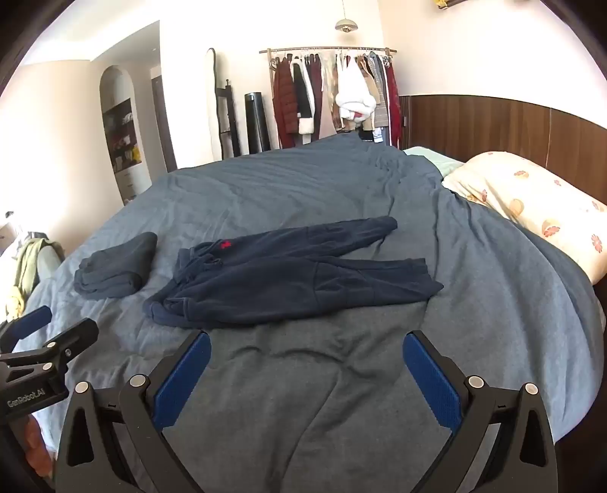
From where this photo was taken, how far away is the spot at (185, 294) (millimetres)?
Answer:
363 millimetres, roughly.
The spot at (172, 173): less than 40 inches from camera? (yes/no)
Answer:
no
